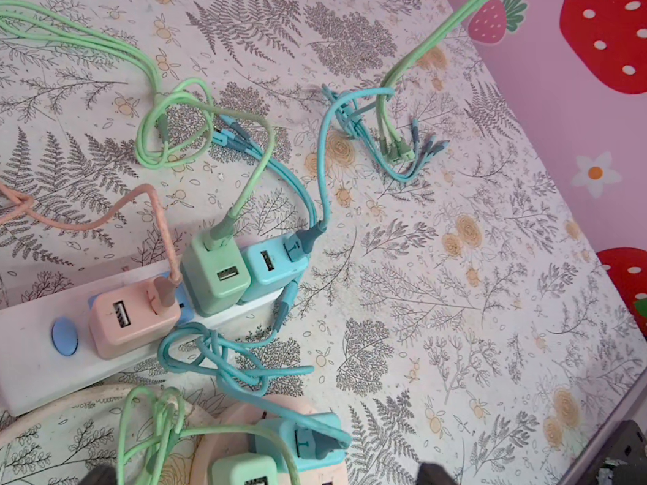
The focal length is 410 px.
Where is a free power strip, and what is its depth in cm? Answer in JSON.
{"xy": [35, 374], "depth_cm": 21.9}
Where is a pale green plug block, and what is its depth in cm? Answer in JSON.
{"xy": [244, 476], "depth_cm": 20.4}
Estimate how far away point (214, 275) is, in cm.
23.3
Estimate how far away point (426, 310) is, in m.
0.40
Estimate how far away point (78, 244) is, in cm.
28.2
